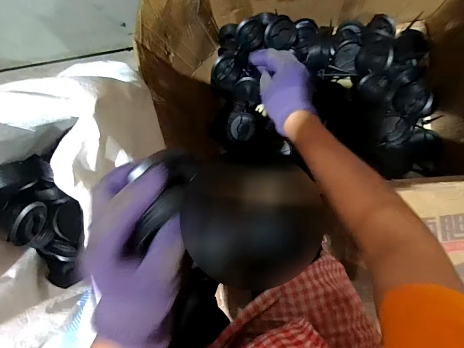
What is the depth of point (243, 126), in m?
0.678
